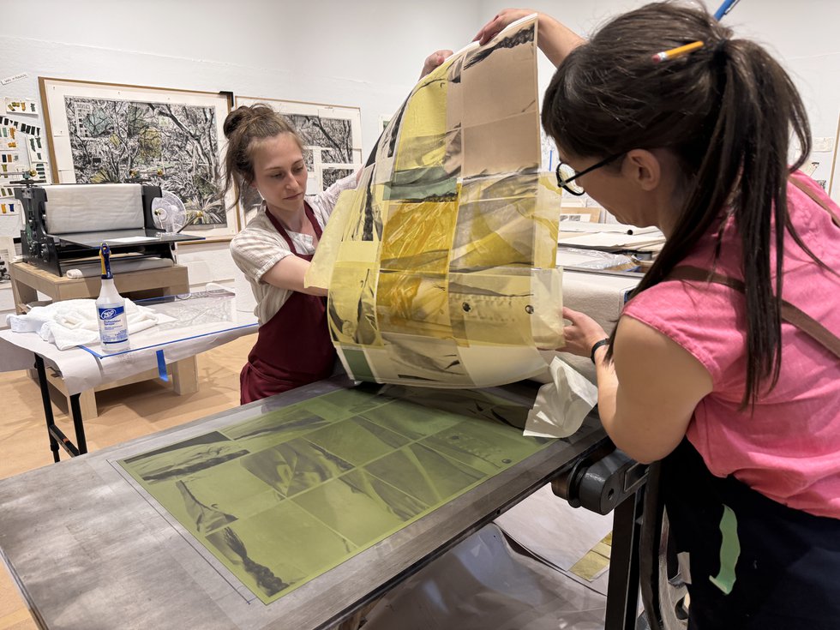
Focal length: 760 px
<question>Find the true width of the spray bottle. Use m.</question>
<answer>0.08 meters</answer>
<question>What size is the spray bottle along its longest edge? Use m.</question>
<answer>0.32 meters</answer>
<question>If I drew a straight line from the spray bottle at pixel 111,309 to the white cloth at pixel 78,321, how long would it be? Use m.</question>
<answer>0.30 meters</answer>
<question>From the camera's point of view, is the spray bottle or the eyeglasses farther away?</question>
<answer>the spray bottle</answer>
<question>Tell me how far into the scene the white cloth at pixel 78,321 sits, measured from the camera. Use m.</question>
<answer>2.44 meters</answer>
